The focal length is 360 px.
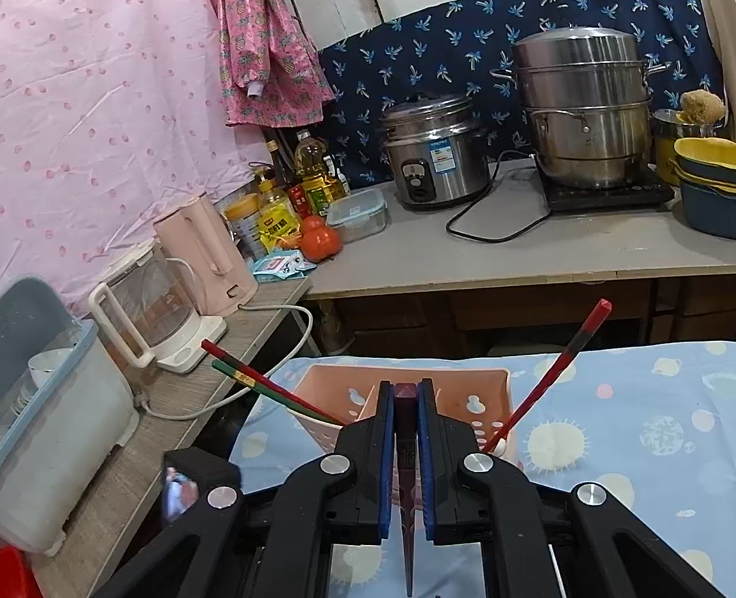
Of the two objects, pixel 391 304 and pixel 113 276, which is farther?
pixel 391 304

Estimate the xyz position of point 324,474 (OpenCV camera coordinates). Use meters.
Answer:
(-0.010, 0.038, 0.072)

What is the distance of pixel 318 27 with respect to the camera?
0.994 meters

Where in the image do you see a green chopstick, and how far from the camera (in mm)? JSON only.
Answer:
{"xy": [252, 382], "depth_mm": 289}

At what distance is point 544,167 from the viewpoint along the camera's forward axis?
26.63 inches

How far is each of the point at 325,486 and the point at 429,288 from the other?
0.560 m

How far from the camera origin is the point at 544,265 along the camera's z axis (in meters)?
0.538

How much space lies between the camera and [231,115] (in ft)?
2.963

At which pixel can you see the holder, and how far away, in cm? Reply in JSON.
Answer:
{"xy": [358, 396], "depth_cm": 34.7}

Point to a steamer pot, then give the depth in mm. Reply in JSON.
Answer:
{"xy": [587, 108], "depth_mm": 499}

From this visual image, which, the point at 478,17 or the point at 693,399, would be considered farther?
the point at 478,17

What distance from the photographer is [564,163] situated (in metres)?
0.607

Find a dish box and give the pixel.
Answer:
[22, 408]

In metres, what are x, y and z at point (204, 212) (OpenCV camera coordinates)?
(-0.296, -0.153, 0.595)

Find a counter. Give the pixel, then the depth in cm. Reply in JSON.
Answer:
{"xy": [523, 255], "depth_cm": 58.0}

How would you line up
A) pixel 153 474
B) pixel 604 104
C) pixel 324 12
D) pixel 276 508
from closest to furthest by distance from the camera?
pixel 276 508 → pixel 153 474 → pixel 604 104 → pixel 324 12

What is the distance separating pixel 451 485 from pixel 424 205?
846 mm

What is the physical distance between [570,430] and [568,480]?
0.060 m

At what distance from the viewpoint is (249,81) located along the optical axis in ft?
2.846

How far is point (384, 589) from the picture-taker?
0.853 feet

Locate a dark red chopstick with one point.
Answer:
(406,461)

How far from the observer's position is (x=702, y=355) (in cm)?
30.5

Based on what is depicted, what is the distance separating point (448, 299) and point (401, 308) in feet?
0.356
